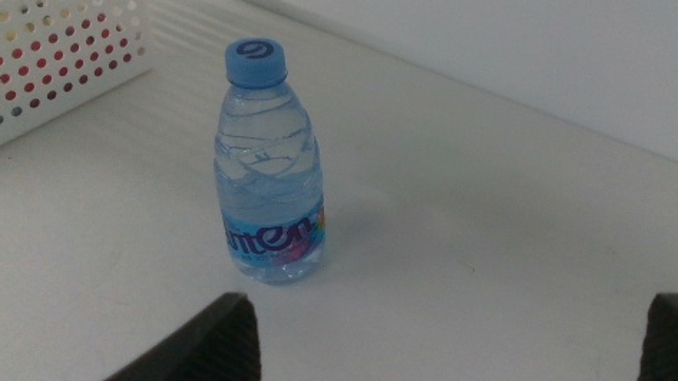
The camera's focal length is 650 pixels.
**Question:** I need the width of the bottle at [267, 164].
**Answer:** 6.2 centimeters.

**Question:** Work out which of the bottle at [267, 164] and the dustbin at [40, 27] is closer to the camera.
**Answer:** The bottle.

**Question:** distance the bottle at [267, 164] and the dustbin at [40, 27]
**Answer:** 26.4 centimeters.

